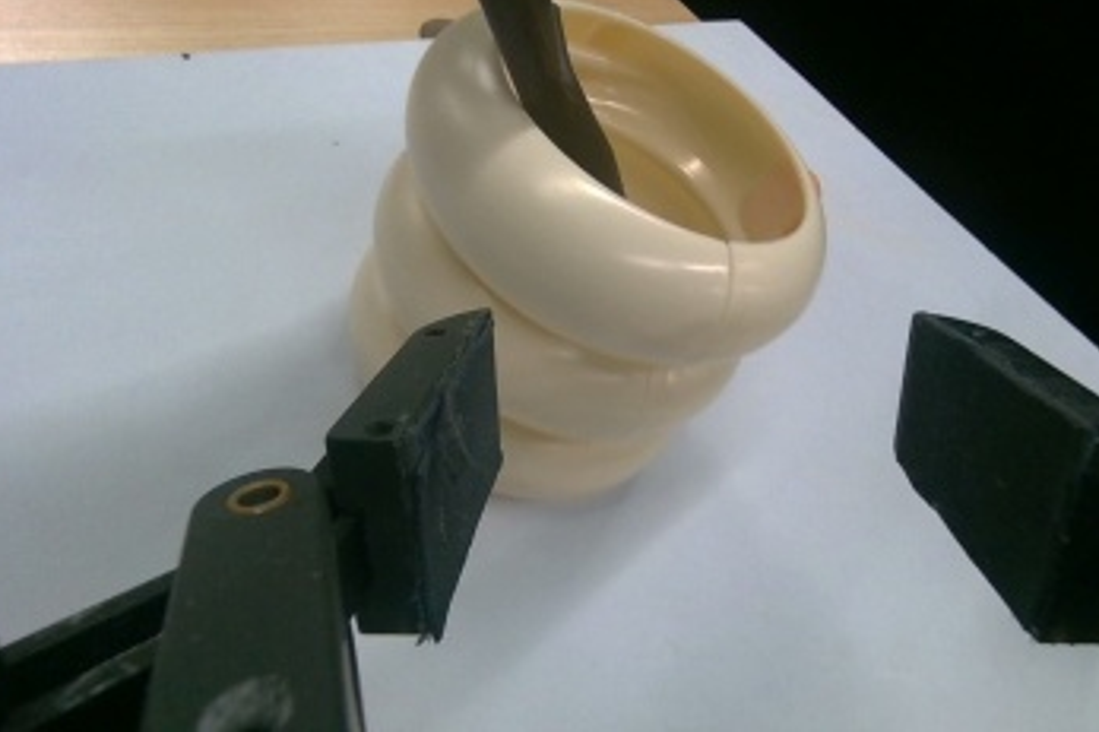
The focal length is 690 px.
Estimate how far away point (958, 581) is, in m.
0.260
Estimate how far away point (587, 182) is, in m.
0.126
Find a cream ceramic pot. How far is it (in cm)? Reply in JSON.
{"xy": [638, 286], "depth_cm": 12.8}
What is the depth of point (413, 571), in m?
0.073
